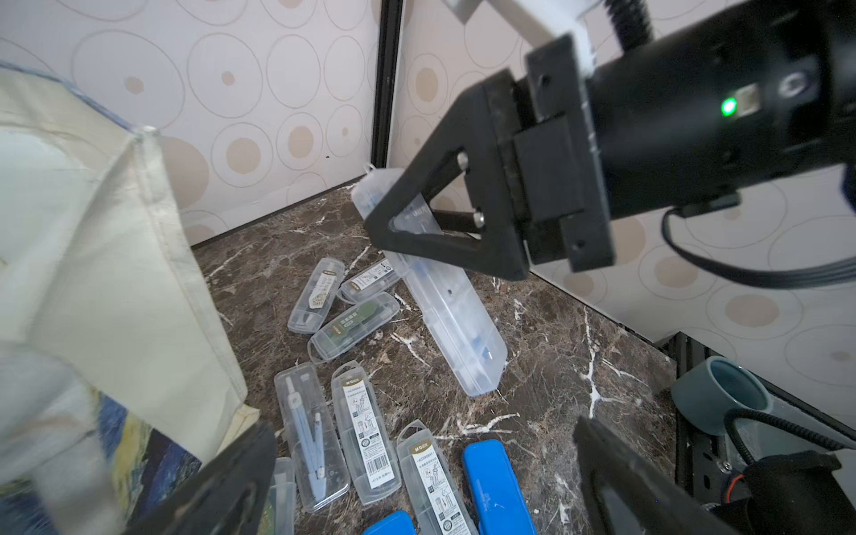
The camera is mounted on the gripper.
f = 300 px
How do I reposition the tool tip sideways and up or down so it's aimed at the white barcode label near 372,450, in cm? Reply in plain English.
Aligning the claw with the white barcode label near 372,450 in the tool frame takes 5.3 centimeters left and 20.7 centimeters down.

